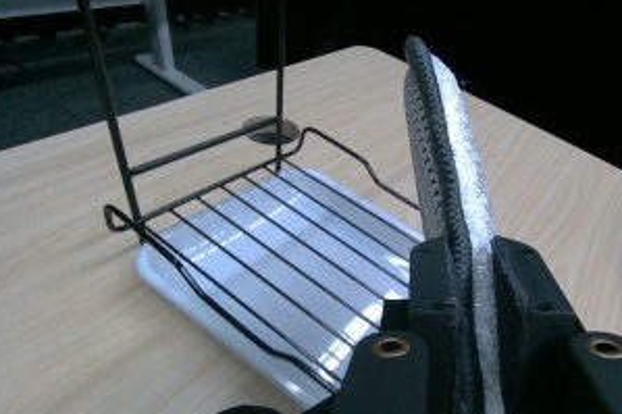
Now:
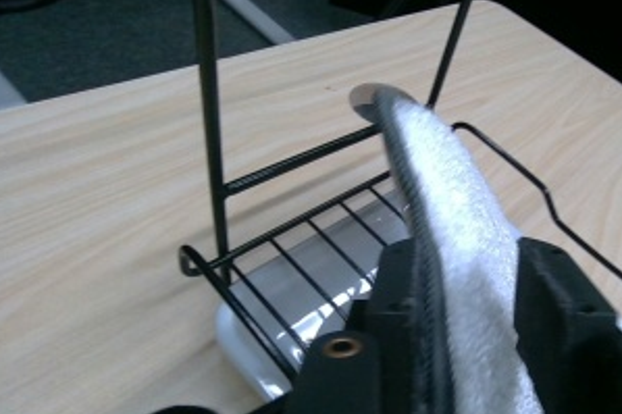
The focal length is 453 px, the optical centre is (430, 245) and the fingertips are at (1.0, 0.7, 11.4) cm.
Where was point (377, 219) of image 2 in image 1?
[253, 198]
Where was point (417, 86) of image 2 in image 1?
[298, 114]
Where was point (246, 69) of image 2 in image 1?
[162, 115]
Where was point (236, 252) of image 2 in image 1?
[146, 217]
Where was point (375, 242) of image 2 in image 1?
[253, 213]
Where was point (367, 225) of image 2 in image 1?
[242, 198]
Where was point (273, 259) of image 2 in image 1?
[176, 223]
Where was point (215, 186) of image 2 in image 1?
[123, 168]
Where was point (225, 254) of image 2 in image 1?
[138, 218]
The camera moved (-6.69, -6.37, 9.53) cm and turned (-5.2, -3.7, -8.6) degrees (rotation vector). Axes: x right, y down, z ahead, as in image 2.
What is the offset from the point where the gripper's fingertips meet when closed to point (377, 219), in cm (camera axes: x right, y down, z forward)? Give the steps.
Match in image 1: (253, 198)
Lens distortion: small
Without the rotation = (253, 198) rotated by (5.2, 3.7, 8.6) degrees = (295, 134)
Disparity in y = 134 - 219 = -85 px
Pixels from centre = 134 - 245 = -111 px
Depth = (focal length * move down - pixels from centre * move ahead) / disparity = (453 * (-6.37) - (-111) * 9.53) / (-85) = (-2885.61 - (-1057.83)) / (-85) = -1827.78 / (-85) = 21.5 cm
Right of the camera = (x - centre x) * depth / focal length = (377 - 430) * 21.5 / 453 = -2.5 cm
Down from the camera = (y - centre y) * depth / focal length = (219 - 245) * 21.5 / 453 = -1.2 cm
From the fingertips = (right, down, depth) - fingertips = (-2.5, -1.2, 21.5) - (1.0, 0.7, 11.4) = (-3.5, -1.9, 10.1) cm
Between the fingers? no
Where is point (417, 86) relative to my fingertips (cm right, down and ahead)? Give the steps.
Match in image 1: (298, 114)
Lens distortion: small
Without the rotation = (298, 114) rotated by (5.2, 3.7, 8.6) degrees = (350, 54)
Disparity in x = 350 - 417 = -67 px
Pixels from centre = 350 - 430 = -80 px
Depth = (focal length * move right - pixels from centre * move ahead) / disparity = (453 * (-6.69) - (-80) * 9.53) / (-67) = (-3030.57 - (-762.4)) / (-67) = -2268.17 / (-67) = 33.9 cm
Right of the camera = (x - centre x) * depth / focal length = (417 - 430) * 33.9 / 453 = -1.0 cm
Down from the camera = (y - centre y) * depth / focal length = (86 - 245) * 33.9 / 453 = -11.9 cm
From the fingertips = (right, down, depth) - fingertips = (-1.0, -11.9, 33.9) - (1.0, 0.7, 11.4) = (-2.0, -12.6, 22.5) cm
Between the fingers? no
